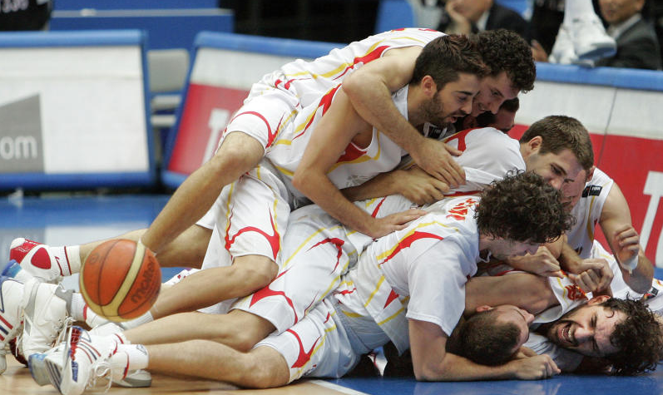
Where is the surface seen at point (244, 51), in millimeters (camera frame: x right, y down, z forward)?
(-819, -1378, 21540)

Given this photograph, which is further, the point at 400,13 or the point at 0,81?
the point at 400,13

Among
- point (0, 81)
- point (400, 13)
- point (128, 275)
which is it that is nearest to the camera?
point (128, 275)

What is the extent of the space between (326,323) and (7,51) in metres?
11.6

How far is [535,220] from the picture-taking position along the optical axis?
10.0 metres

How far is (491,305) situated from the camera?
35.8 ft

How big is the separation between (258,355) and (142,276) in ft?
2.27

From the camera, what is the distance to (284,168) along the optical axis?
12.0 m

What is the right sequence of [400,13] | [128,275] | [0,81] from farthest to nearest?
[400,13], [0,81], [128,275]

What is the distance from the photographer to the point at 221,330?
33.5 ft

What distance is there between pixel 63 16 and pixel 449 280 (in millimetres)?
20191

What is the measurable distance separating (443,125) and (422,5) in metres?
20.0

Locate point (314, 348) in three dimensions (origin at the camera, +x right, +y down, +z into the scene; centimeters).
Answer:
(-8, 70, 1057)

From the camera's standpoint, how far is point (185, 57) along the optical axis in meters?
26.8

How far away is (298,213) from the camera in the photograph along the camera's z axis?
1184 centimetres

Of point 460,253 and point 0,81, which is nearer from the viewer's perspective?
point 460,253

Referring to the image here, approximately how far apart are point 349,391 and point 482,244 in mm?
921

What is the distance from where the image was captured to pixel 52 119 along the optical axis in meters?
21.7

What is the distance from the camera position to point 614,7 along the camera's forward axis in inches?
729

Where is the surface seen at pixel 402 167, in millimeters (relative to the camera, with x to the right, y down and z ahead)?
(372, -158, 11965)

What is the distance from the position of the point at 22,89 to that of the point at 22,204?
1.15 m

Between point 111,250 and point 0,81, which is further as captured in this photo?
point 0,81

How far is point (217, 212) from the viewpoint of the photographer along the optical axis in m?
11.8
